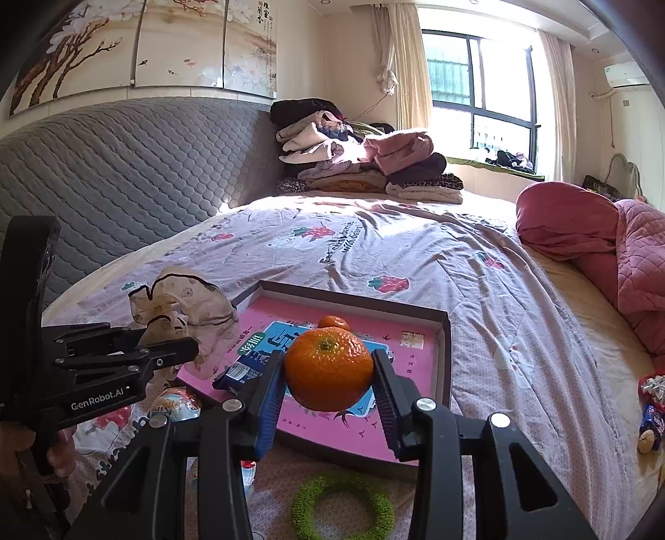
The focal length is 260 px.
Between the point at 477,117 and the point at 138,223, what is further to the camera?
the point at 477,117

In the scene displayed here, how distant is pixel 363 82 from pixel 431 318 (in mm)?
2837

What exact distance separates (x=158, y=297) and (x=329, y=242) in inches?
19.03

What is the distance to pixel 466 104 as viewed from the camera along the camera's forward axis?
225.4 cm

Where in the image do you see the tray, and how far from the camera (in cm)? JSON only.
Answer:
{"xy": [444, 332], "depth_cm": 31.0}

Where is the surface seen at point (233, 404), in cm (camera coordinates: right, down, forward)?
(-3.1, 3.7, 7.3)

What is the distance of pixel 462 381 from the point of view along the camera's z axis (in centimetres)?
25.3

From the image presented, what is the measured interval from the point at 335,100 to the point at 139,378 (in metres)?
3.022

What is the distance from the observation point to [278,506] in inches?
5.71

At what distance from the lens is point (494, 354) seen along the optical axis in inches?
10.94

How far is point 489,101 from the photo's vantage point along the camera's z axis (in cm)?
209.1

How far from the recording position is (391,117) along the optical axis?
85.02 inches

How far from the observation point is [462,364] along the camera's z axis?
275 millimetres

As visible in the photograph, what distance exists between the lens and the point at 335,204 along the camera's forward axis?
0.913 meters

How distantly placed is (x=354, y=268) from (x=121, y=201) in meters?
0.763

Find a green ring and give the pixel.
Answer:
(343, 509)

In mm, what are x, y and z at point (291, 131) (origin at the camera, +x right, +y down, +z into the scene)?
(-216, -908, 1235)

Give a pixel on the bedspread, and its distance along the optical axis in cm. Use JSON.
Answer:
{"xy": [416, 249], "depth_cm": 55.8}

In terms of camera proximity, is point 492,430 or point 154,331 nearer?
point 492,430

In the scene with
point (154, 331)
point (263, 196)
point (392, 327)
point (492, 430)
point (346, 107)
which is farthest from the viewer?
point (346, 107)

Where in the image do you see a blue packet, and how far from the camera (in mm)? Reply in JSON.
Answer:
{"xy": [241, 372], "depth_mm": 244}
